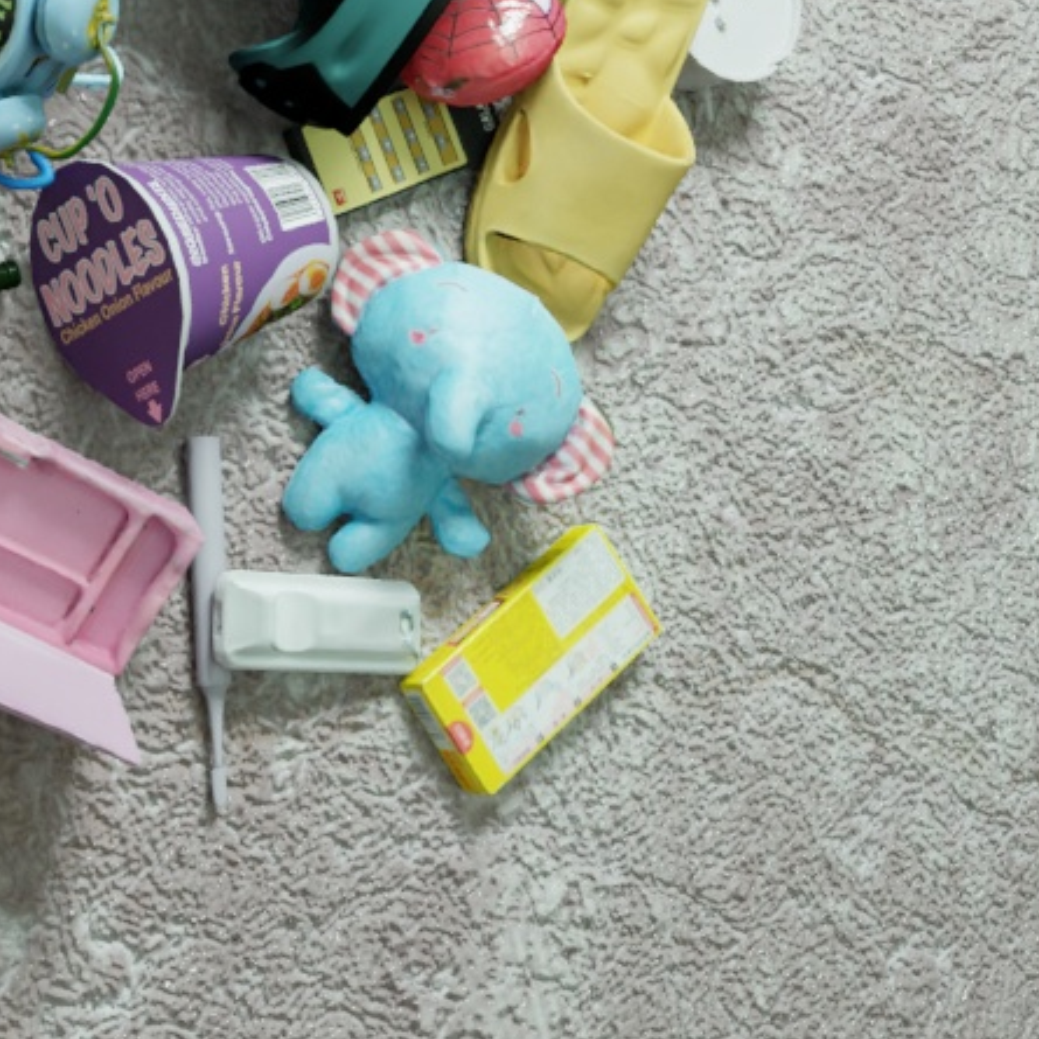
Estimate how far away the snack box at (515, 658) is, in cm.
118.6
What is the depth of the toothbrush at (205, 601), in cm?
110.4
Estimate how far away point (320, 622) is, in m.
1.11
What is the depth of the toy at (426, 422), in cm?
113.9
